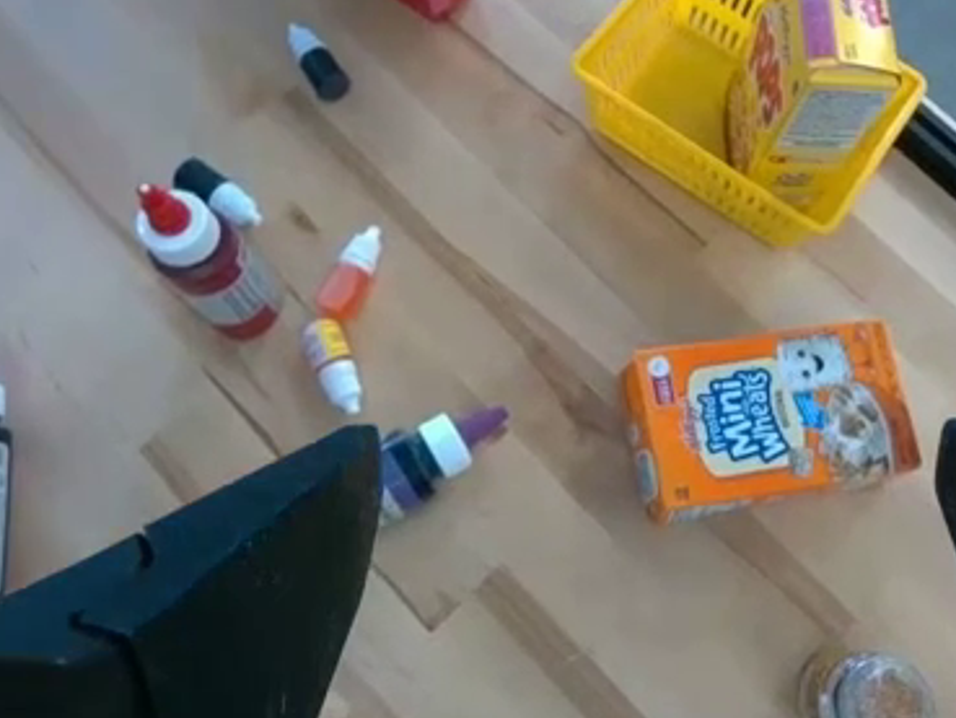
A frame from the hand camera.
the orange box at pixel (x=775, y=416) distance from fingertips (centimetres): 27.8
the little jar at pixel (x=869, y=698) distance from fingertips (centimetres): 26.9
